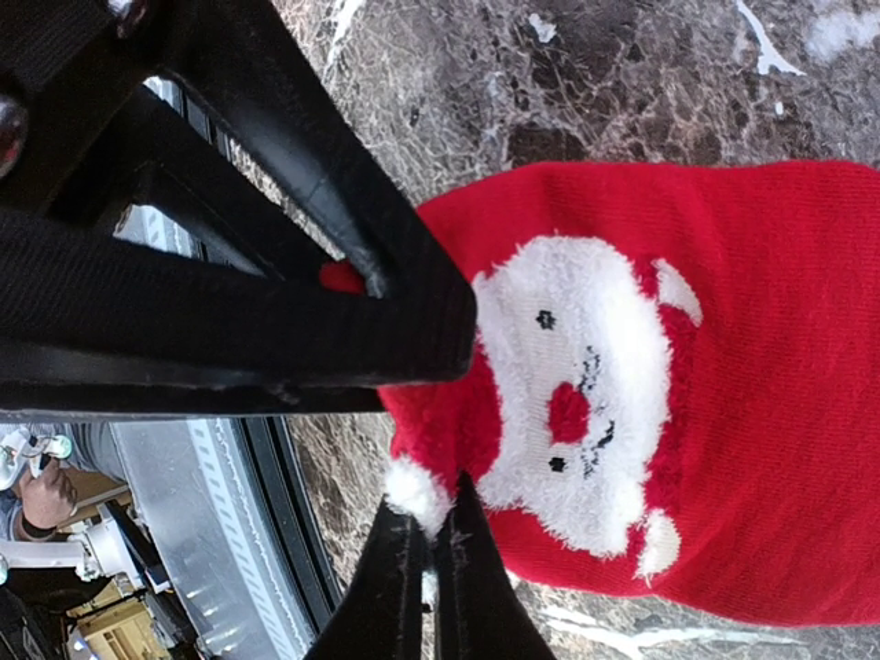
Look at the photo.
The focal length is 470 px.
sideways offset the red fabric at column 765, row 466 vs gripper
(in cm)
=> Right: 5.7 centimeters
